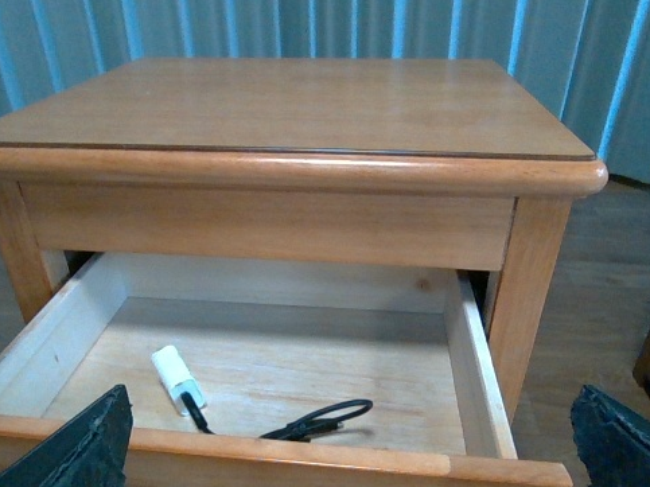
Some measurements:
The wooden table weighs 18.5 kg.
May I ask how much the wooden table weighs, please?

The wooden table weighs 18.5 kg.

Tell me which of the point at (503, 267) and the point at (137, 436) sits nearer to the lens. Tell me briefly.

The point at (137, 436) is closer to the camera.

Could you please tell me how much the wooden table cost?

Sorry, the photo can't show that.

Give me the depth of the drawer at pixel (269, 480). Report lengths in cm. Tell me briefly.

The drawer at pixel (269, 480) sits about 26.2 cm away.

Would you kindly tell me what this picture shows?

It shows a brown wooden table with an open, pale-lined drawer holding a white device attached to a black cable, with dark gripper fingers at the lower edges.

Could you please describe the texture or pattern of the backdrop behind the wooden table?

It is bluish-grey with lighter vertical stripes or folds running down it.

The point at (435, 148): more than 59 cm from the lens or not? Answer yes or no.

No.

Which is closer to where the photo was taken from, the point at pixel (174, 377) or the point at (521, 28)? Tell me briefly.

The point at pixel (174, 377), I think.

